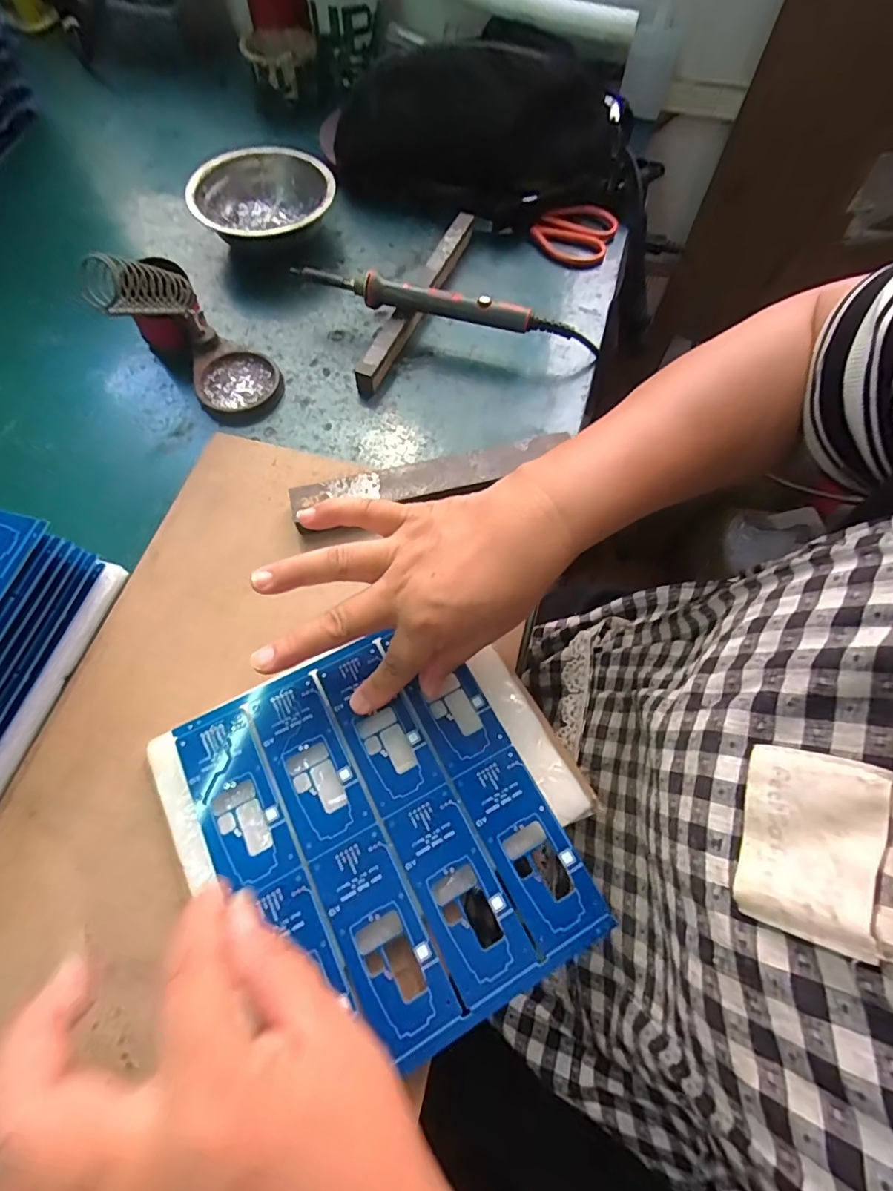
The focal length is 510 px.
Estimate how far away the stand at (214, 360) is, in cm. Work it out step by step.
Opposite edges: (96, 253), (268, 413)
True span ≈ 17.6 cm
Apparent span = √((268 − 96)² + (413 − 253)²) = 235 px
Depth = focal length × true span ÷ apparent span = 510 × 17.6 ÷ 235 = 38.2 cm
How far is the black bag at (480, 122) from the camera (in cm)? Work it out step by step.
Opposite edges: (337, 118), (625, 171)
True span ≈ 26.6 cm
Apparent span = √((625 − 337)² + (171 − 118)²) = 293 px
Depth = focal length × true span ÷ apparent span = 510 × 26.6 ÷ 293 = 46.3 cm
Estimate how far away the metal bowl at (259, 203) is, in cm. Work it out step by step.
Opposite edges: (184, 196), (335, 196)
True span ≈ 14.1 cm
Apparent span = 335 − 184 = 151 px
Depth = focal length × true span ÷ apparent span = 510 × 14.1 ÷ 151 = 47.6 cm
